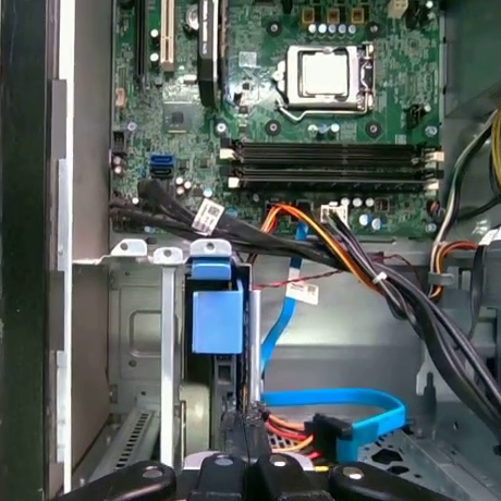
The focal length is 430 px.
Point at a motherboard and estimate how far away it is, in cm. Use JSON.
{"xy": [258, 101], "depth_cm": 32.1}
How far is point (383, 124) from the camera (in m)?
0.320
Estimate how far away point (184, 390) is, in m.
0.186
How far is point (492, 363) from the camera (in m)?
0.322
